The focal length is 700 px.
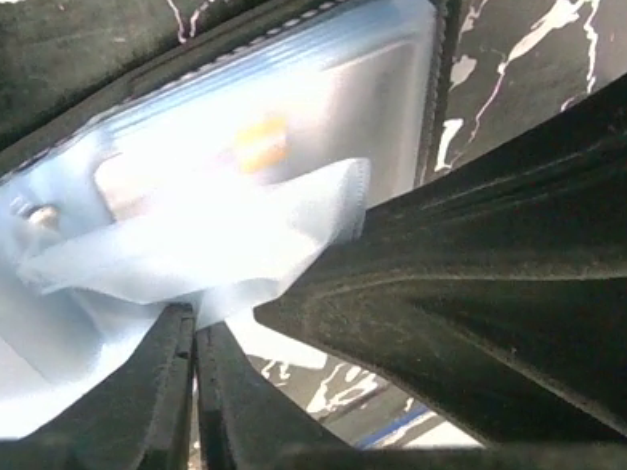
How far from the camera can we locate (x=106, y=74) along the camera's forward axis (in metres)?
0.095

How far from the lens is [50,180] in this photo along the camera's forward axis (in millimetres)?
96

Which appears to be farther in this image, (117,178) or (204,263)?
(204,263)

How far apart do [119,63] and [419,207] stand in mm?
54

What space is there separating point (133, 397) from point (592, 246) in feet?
0.197

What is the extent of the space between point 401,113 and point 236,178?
32 mm

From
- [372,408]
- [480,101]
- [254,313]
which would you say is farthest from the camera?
[372,408]

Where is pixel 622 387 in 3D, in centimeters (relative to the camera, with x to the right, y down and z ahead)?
(4.5, 2.2, 11.0)

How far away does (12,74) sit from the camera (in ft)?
0.281

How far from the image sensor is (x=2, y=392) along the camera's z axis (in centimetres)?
12.4

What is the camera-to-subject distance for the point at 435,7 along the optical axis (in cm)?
11.4

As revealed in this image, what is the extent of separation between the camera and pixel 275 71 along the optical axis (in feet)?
0.333

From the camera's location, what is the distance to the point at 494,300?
0.373 ft

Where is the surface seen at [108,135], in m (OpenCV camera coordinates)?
(-0.029, -0.014, 0.096)

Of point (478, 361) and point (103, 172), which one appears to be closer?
point (103, 172)

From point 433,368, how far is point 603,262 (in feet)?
0.165

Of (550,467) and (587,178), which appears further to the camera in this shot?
(587,178)

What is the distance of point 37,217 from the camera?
0.099 meters

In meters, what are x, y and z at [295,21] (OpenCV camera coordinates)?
(-0.003, -0.031, 0.103)

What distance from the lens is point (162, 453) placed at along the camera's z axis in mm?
71

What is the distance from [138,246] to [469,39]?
0.080 m

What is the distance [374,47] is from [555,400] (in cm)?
6.6

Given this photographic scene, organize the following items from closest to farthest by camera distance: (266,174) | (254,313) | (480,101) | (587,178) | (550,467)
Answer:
1. (550,467)
2. (587,178)
3. (266,174)
4. (254,313)
5. (480,101)
